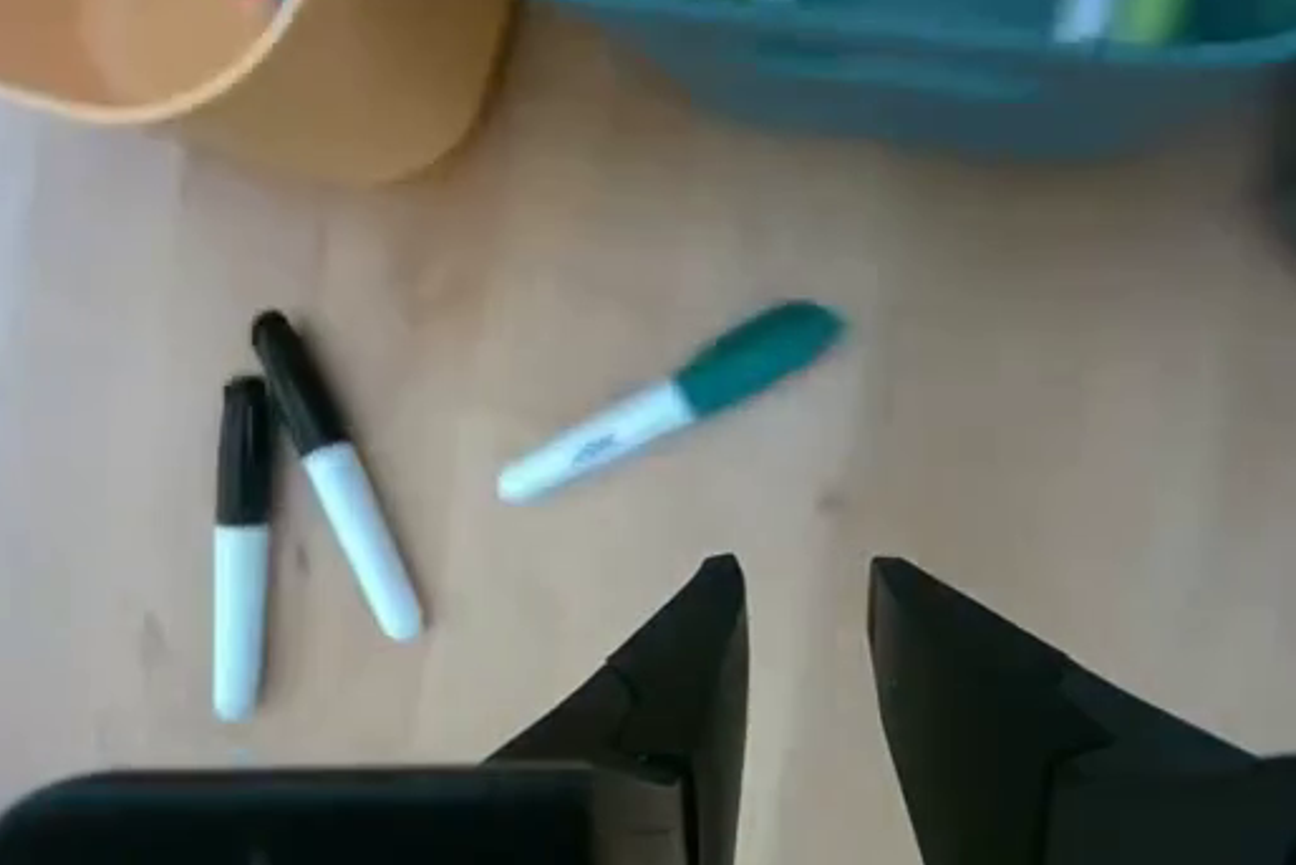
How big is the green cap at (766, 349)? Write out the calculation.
Actual span: about 3.7 cm
Endpoints: (685, 395), (830, 313)
Apparent span = sqrt((830 - 685)^2 + (395 - 313)^2) = 167 px
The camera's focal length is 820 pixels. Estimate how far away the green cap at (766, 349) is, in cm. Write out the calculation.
Distance = focal length * actual span / apparent span = 820 * 3.7 / 167 = 18.2 cm
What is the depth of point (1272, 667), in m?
0.168
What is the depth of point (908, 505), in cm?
18.1
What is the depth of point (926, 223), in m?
0.181
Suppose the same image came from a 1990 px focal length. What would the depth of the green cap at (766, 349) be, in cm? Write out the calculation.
Distance = focal length * actual span / apparent span = 1990 * 3.7 / 167 = 44.1 cm
